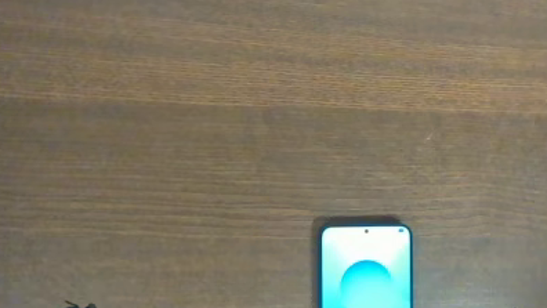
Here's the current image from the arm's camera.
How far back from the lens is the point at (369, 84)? 0.372 metres
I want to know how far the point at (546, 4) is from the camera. 0.393 metres
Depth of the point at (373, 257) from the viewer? 0.346 metres
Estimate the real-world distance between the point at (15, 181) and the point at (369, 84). 0.280 metres
